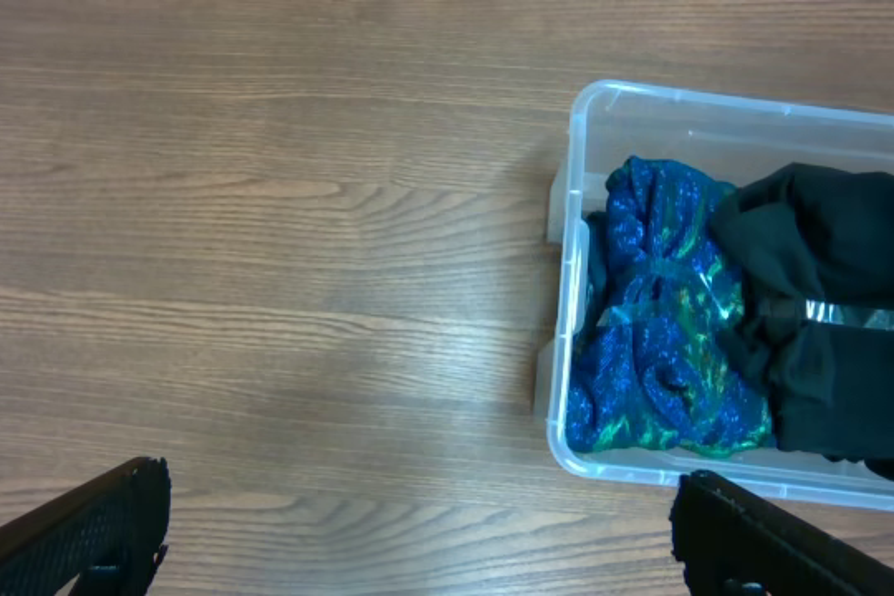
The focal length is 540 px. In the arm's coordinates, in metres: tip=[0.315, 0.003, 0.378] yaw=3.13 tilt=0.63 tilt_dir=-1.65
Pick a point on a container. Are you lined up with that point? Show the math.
Container: pixel (739, 138)
Where the gripper would land if it went straight down: (405, 411)
Gap right in the image ≈ 0.261 m
Gap up in the image ≈ 0.215 m
Image right, in the arm's axes = (cos(yaw), sin(yaw)) = (cos(3.13), sin(3.13)) = (-1.000, 0.012)
Image up, in the arm's axes = (-sin(yaw), cos(yaw)) = (-0.012, -1.000)
Move = gap right · image right + gap up · image up = 0.261 · (-1.000, 0.012) + 0.215 · (-0.012, -1.000) = (-0.264, -0.212) m
Goal = tip + move = (0.315, 0.003) + (-0.264, -0.212) = (0.051, -0.209) m
Length of the move = √((-0.264)² + (-0.212)²) = 0.339 m
Lined up (within 0.02 m)? 0.339 ≥ 0.02, so no
